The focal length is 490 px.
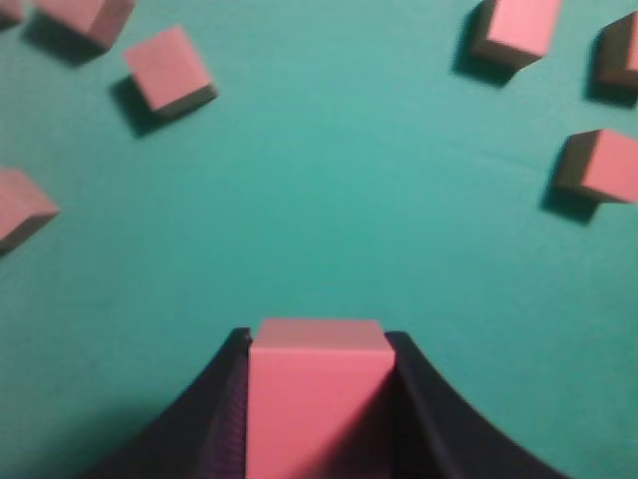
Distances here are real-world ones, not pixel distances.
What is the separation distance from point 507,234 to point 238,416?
0.21 m

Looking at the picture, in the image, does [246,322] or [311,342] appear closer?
[311,342]

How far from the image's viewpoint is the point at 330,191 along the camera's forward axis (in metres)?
0.26

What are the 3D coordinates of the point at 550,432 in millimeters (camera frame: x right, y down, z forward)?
(131, 120, 281)

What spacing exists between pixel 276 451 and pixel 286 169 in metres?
0.17

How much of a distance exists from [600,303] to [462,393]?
0.09m

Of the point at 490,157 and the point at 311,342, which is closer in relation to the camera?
the point at 311,342

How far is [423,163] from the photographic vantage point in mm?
265

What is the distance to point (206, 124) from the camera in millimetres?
256

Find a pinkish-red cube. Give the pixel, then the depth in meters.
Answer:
[316,398], 0.104 meters

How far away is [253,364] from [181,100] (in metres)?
0.17

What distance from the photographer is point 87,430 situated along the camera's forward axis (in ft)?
0.87

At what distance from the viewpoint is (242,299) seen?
0.27 m

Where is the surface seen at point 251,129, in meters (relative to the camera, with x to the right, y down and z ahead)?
(-0.037, -0.049, 0.258)

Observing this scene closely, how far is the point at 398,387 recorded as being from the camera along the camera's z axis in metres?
0.10

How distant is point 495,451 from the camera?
0.07 metres

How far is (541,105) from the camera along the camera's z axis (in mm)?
266
